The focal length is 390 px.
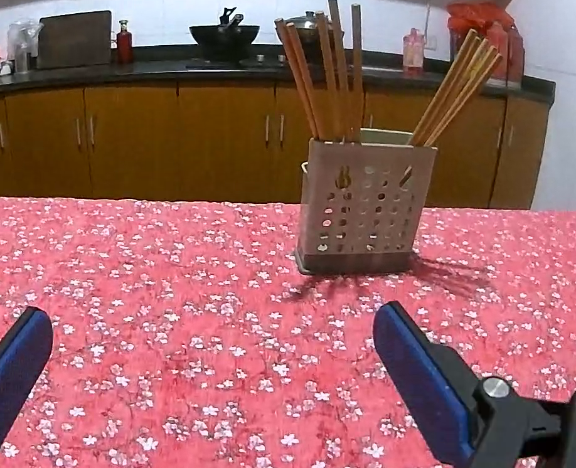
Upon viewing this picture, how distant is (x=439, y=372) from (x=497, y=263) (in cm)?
44.8

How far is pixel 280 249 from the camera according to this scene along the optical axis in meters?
0.457

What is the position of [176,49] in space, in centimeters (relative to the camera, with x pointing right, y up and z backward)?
(-55.5, 95.5, -177.7)

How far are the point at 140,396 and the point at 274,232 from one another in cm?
28.9

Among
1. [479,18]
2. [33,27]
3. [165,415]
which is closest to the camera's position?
[165,415]

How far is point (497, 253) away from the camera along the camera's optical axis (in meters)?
0.485

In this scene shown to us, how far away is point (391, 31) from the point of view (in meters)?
1.940

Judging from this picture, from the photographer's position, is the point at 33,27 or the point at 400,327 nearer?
the point at 400,327

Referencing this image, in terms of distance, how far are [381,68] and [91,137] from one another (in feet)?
5.089

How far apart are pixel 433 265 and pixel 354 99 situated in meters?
0.230

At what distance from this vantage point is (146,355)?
0.922 feet

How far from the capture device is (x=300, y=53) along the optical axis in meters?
0.285

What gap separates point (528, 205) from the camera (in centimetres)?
196.5

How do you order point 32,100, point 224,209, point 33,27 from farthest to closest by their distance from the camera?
point 33,27 → point 32,100 → point 224,209

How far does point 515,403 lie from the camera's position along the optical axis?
70 mm

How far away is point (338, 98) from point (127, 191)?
4.516 feet

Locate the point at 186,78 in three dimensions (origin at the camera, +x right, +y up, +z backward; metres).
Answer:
(-0.374, 0.591, -1.353)

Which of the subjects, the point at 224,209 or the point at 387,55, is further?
the point at 387,55

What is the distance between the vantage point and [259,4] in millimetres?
1757

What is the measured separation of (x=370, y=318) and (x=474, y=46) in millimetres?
262

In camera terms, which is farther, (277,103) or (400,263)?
(277,103)

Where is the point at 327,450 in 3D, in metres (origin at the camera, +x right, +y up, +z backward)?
(0.032, -0.140, -0.224)

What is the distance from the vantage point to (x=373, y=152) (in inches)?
14.08
